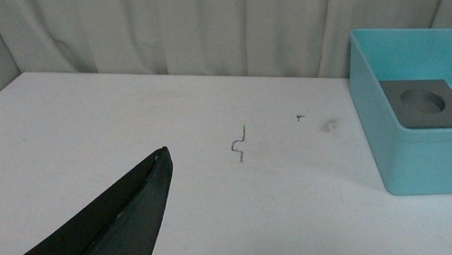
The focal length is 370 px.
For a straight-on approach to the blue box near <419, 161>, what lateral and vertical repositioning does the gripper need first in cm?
Right: 14 centimetres, then down: 19 centimetres.
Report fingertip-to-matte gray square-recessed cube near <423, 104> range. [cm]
About 37 centimetres.
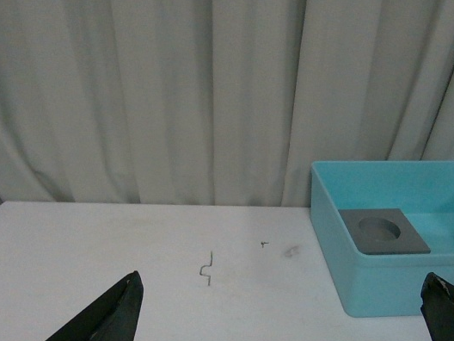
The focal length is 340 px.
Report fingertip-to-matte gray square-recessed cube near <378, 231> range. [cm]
About 37 centimetres.
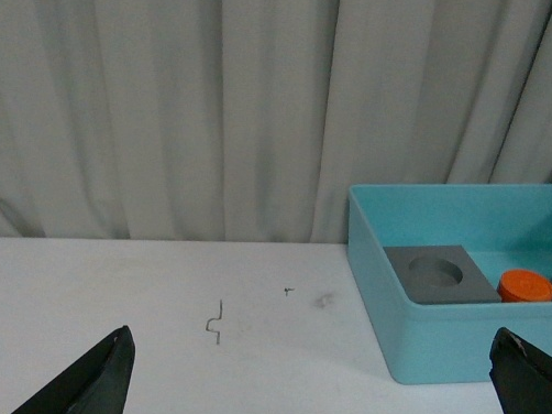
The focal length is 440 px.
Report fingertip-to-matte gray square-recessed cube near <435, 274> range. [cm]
About 37 centimetres.
